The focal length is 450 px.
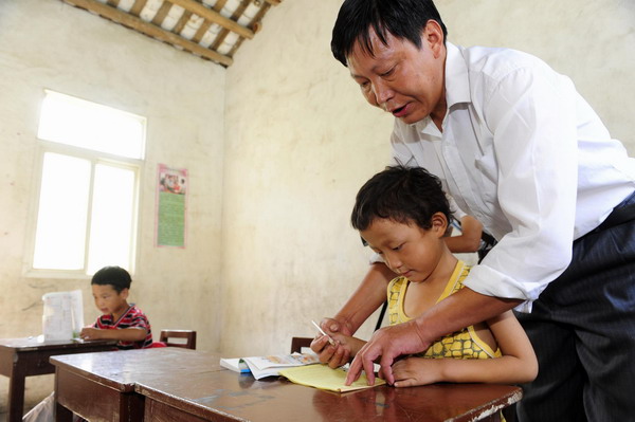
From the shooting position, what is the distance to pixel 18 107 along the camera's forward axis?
414 cm

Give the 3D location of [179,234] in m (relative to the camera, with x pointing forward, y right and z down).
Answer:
(5.10, -1.58, 0.27)

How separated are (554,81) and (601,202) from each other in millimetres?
310

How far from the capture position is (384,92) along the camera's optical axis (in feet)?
3.67

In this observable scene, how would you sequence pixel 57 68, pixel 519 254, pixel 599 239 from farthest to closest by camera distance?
pixel 57 68 > pixel 599 239 > pixel 519 254

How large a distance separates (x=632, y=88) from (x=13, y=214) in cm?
475

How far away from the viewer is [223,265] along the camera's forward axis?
5.41 metres

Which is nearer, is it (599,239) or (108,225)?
(599,239)

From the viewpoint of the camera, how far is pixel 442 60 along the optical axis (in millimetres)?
1149

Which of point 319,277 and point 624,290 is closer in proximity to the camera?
point 624,290

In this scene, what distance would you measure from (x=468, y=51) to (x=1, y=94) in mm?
4432

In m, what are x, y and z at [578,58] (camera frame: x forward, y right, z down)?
(2.64, 1.55, -0.90)

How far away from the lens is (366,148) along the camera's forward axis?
3.93 metres

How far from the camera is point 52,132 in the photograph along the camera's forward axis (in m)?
4.38

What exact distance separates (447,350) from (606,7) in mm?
2474

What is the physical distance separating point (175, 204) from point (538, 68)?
467 centimetres

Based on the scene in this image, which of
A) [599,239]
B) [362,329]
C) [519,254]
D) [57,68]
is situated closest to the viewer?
[519,254]

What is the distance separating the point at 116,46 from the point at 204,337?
11.2 ft

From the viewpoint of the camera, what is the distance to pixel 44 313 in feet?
8.73

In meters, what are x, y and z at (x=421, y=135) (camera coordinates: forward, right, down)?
(1.41, 0.33, -0.24)

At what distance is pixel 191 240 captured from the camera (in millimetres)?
5203

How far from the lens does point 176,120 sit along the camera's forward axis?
17.3ft

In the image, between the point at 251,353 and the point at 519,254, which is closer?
the point at 519,254
